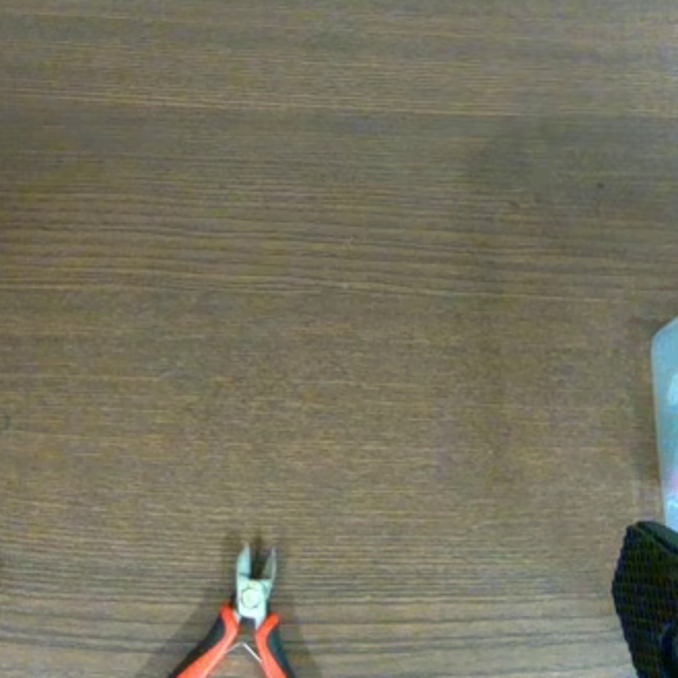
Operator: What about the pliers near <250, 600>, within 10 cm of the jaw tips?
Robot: No.
